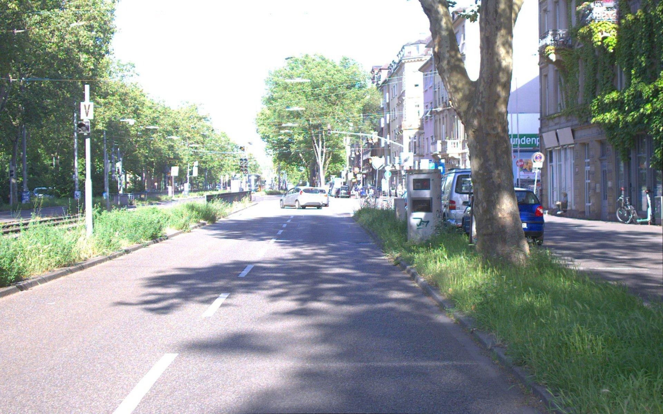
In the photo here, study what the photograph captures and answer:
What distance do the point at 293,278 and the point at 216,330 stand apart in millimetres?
7456

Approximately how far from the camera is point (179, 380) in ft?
30.9

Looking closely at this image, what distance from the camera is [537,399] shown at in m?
8.53

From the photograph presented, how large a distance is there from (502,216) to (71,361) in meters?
8.13

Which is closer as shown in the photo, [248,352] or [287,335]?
[248,352]

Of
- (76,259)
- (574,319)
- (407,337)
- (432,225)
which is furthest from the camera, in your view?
(432,225)

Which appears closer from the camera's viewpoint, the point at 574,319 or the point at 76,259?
the point at 574,319

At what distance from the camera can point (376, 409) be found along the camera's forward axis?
27.2 feet

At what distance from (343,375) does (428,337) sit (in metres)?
2.62

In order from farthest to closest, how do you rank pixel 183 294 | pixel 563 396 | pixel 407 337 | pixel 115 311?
pixel 183 294
pixel 115 311
pixel 407 337
pixel 563 396

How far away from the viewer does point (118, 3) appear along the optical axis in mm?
79439

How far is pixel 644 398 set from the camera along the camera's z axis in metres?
7.23

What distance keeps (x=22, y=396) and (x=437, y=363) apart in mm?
3625

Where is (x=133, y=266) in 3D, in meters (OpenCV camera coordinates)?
(-3.68, 1.20, 22.25)

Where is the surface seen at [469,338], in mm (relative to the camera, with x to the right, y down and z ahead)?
(1426, 1365, 12011)

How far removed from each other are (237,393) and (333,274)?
12.1 meters

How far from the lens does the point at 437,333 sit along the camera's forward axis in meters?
12.6

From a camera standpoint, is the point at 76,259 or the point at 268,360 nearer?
the point at 268,360

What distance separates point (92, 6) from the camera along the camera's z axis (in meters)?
70.5

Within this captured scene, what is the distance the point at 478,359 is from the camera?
10.6 m

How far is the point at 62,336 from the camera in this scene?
1217 cm

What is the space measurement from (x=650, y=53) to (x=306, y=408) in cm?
3743

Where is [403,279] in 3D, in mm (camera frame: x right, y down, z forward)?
(1229, 1278, 19734)
